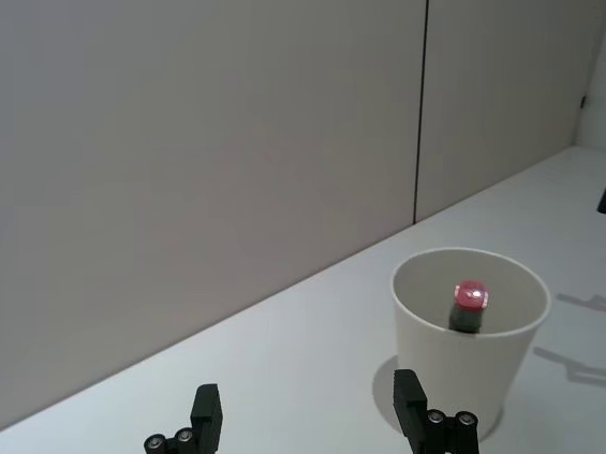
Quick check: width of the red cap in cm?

1.4 centimeters.

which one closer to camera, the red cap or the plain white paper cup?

The red cap.

